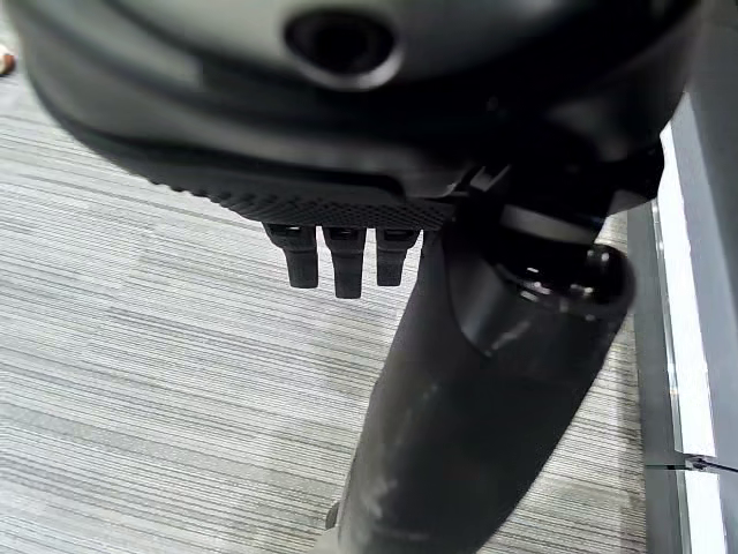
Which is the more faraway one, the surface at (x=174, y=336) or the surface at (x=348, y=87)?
The more distant is the surface at (x=174, y=336).
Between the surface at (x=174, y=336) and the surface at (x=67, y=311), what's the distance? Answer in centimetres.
Estimated: 18.9cm.
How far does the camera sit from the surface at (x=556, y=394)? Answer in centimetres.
It's roughly 6.2cm from the lens.
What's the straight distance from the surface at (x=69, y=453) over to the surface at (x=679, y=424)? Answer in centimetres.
About 88.2cm, straight-line.
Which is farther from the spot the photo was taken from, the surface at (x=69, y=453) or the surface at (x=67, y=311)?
The surface at (x=67, y=311) is further away.
